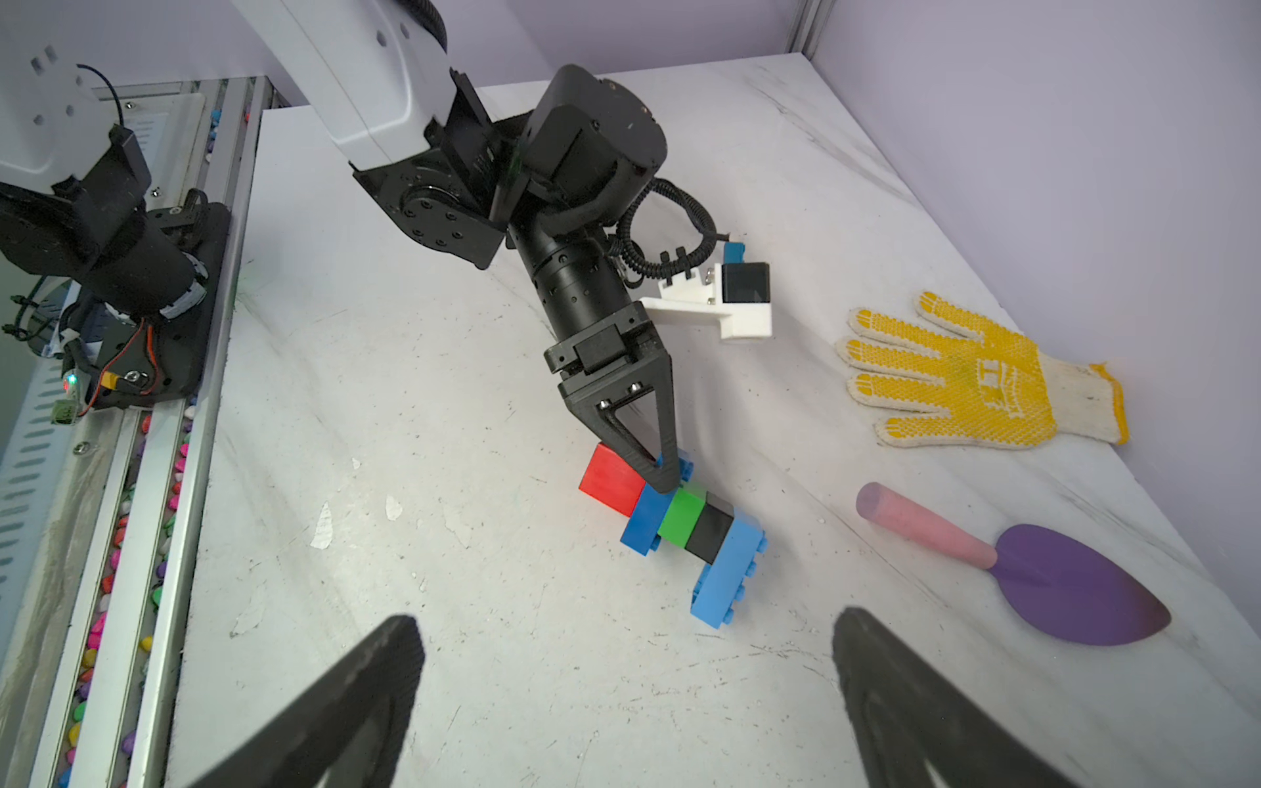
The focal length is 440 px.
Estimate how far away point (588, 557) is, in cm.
31.3
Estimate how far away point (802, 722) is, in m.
0.28
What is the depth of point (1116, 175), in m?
0.36
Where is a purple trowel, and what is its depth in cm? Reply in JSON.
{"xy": [1070, 592], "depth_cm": 31.1}
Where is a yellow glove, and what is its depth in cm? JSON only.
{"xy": [992, 392], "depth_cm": 38.9}
